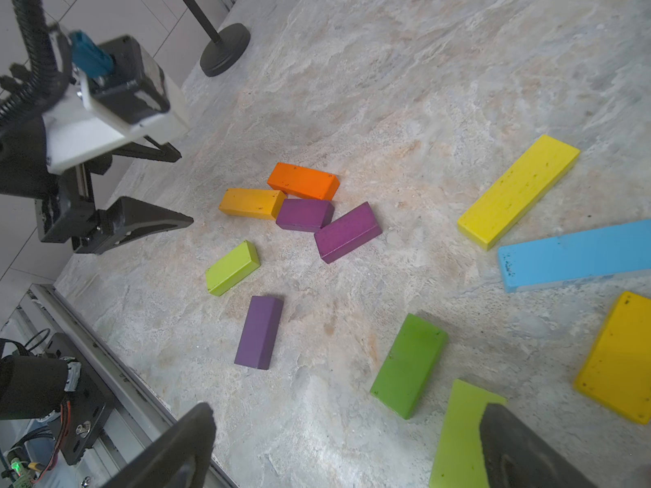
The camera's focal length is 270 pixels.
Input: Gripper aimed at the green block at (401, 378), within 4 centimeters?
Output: No.
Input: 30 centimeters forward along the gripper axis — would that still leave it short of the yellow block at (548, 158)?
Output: No.
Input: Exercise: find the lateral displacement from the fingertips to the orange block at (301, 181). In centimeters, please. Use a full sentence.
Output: Compared with the fingertips, the orange block at (301, 181) sits off to the side by 5.4 centimeters to the left.
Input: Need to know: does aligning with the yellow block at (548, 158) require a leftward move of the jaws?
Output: No.
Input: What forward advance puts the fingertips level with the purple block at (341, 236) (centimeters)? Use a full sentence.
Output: The forward offset of the purple block at (341, 236) from the gripper's fingertips along the tool axis is 17.4 centimeters.
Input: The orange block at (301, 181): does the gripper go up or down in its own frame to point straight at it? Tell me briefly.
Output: It's up in the gripper's frame.
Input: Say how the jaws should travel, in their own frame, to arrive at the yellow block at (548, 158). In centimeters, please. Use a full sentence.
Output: It's 14.7 centimeters to the right, 5.9 centimeters up and 15.1 centimeters forward.
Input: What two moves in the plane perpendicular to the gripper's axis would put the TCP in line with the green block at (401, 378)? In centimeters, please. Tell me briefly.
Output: Move 3.6 centimeters to the right and 6.7 centimeters down.
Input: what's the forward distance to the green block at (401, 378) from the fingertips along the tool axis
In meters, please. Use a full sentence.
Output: The approach-axis offset between the TCP and the green block at (401, 378) is 0.073 meters.
